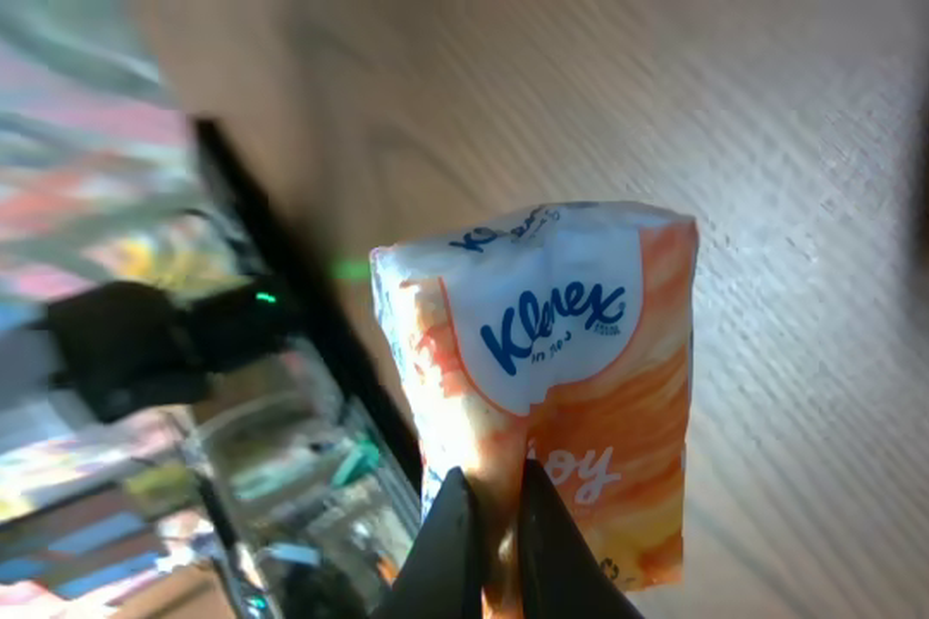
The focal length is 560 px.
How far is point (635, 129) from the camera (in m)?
0.173
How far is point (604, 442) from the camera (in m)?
0.095
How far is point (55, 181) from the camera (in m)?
0.862
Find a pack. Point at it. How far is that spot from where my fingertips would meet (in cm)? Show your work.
Where the fingertips would meet: at (482, 512), depth ≈ 9.5 cm
Pack: at (561, 387), depth ≈ 9.1 cm
Forward = object depth − fingertip depth = 9.1 − 9.5 = -0.4 cm
Right of the fingertips ≈ 1.3 cm
Down from the fingertips ≈ -2.2 cm
Straight-line distance = √(forward² + right² + down²) = √((-0.4)² + 1.3² + (-2.2)²) = 2.6 cm
